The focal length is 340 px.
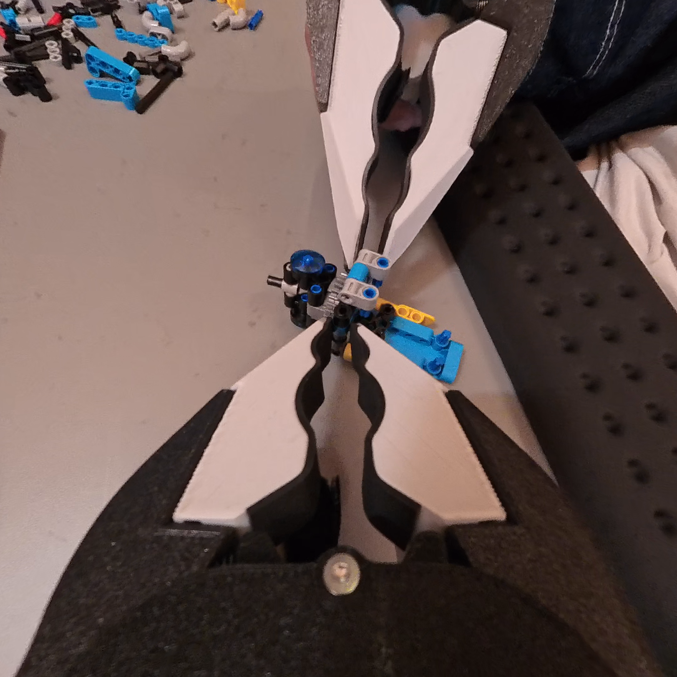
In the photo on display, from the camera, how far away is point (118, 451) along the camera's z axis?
0.150 m

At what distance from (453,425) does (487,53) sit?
0.144 meters

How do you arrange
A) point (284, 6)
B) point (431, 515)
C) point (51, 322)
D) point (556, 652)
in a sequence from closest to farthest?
1. point (556, 652)
2. point (431, 515)
3. point (51, 322)
4. point (284, 6)

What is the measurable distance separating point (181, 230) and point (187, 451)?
0.548 ft

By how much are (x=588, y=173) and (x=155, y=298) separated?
344 millimetres

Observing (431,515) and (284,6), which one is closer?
(431,515)

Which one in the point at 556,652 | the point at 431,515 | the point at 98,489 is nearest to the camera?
the point at 556,652

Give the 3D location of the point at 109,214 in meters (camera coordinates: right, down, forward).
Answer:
(-0.134, -0.071, 0.205)

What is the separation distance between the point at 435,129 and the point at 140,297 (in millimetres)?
164

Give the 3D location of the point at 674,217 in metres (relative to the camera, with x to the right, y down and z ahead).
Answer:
(0.235, -0.083, 0.234)

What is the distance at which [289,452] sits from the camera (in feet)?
0.246

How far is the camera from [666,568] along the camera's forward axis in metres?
0.130

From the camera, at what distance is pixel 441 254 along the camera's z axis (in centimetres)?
21.8

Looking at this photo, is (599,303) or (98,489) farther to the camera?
(599,303)

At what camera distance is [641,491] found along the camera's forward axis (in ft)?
0.465

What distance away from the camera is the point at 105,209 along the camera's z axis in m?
0.206

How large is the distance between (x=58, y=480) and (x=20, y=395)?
1.78 inches

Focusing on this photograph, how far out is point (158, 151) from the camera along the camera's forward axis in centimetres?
23.0

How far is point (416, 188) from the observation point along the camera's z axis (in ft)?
0.473

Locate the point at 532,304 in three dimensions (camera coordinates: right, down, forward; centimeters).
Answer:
(10.6, -1.7, 18.1)

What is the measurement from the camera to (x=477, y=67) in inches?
5.34

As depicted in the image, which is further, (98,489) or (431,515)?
(98,489)

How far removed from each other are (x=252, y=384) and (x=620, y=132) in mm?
353
